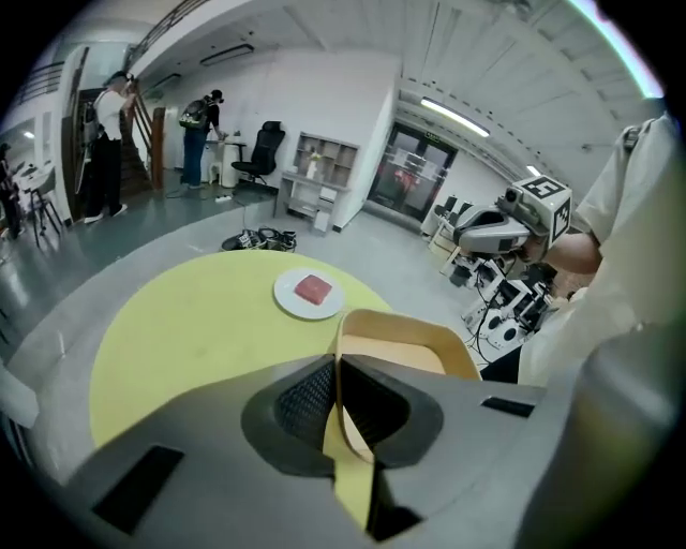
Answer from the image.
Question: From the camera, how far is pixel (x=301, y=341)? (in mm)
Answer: Roughly 254 mm.

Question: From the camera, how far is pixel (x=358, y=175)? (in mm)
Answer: Roughly 2017 mm.

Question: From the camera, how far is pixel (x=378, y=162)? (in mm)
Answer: Roughly 3670 mm.

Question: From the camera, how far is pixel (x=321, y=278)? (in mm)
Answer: Roughly 386 mm.

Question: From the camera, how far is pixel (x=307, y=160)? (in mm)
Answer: Roughly 2001 mm.

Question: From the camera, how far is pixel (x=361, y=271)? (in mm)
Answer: Roughly 1900 mm.

